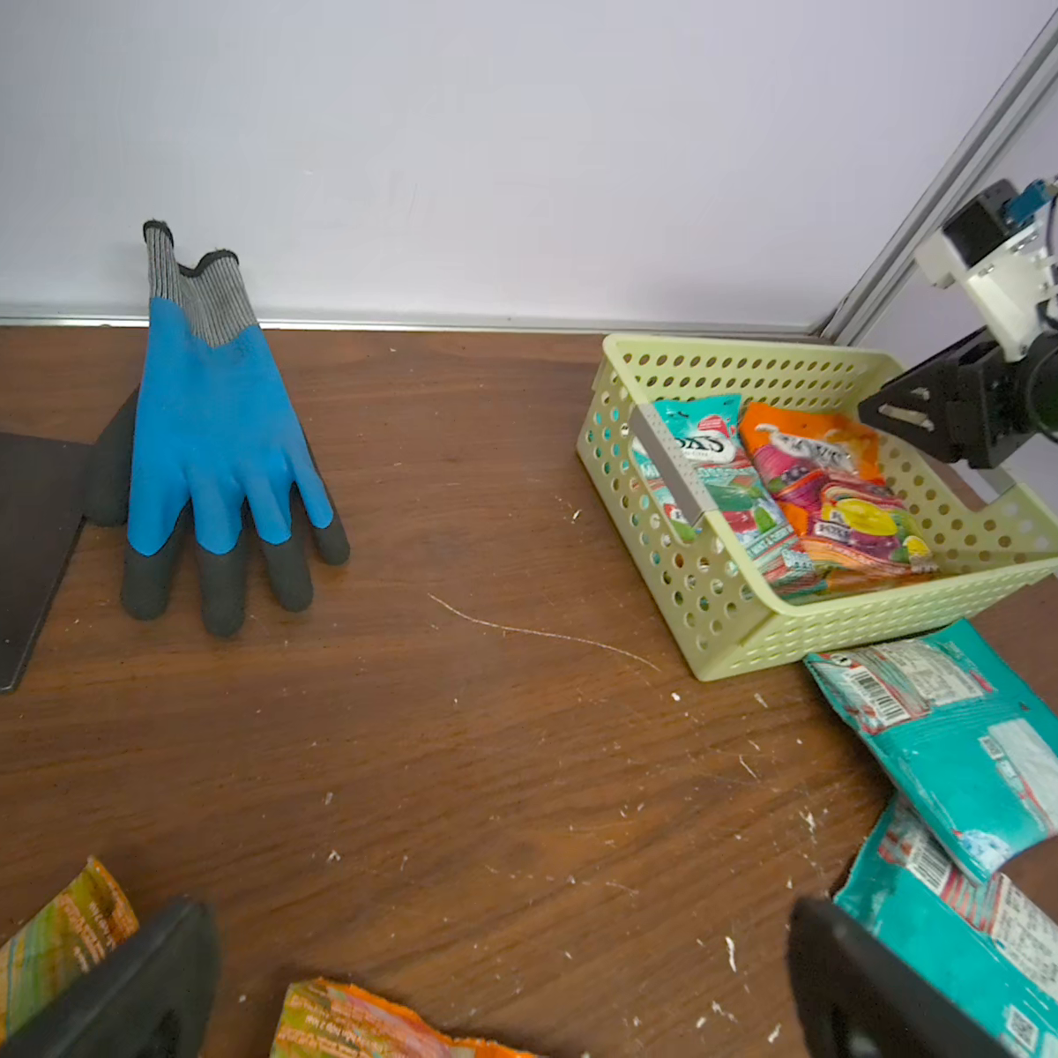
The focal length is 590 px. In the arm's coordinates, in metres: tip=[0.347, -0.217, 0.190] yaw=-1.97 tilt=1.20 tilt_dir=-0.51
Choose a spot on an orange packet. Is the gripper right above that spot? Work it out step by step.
Orange packet: at (369, 1021)
Going straight down, the gripper lands at: (375, 1029)
Offset right in the picture ≈ -0.002 m
Offset up in the picture ≈ 0.002 m
Picture right, in the arm's axes = (cos(yaw), sin(yaw)) = (cos(-1.97), sin(-1.97)) = (-0.389, -0.921)
Picture up, in the arm's axes = (-sin(yaw), cos(yaw)) = (0.921, -0.389)
Move = offset right × picture right + offset up × picture up = -0.002 × (-0.389, -0.921) + 0.002 × (0.921, -0.389) = (0.003, 0.001) m
New position = tip + move = (0.347, -0.217) + (0.003, 0.001) = (0.350, -0.216) m
Length of the move = √(0.003² + 0.001²) = 0.003 m
Lined up (within 0.02 m)? 0.003 < 0.02, so yes
